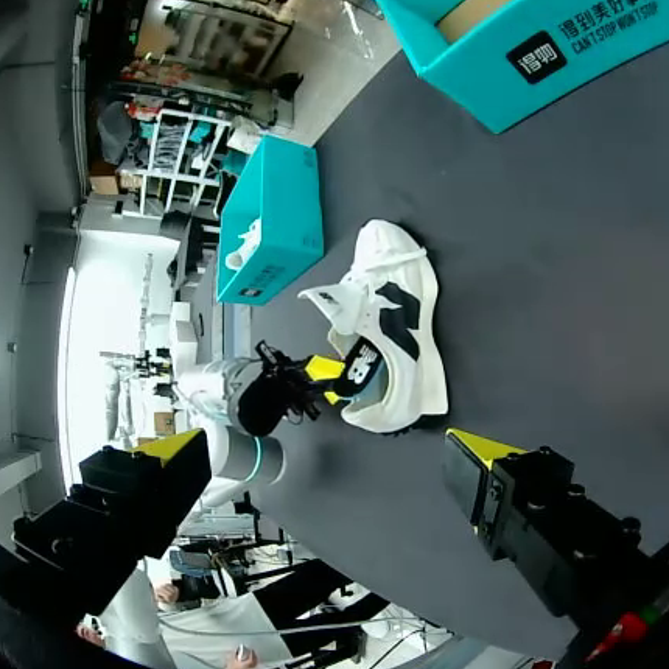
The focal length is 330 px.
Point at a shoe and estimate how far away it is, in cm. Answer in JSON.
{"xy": [381, 307], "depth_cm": 38.1}
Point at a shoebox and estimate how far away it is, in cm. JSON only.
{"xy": [277, 190], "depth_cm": 63.5}
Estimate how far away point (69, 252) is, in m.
3.911
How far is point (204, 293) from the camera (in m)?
1.940
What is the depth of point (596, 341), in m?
0.223
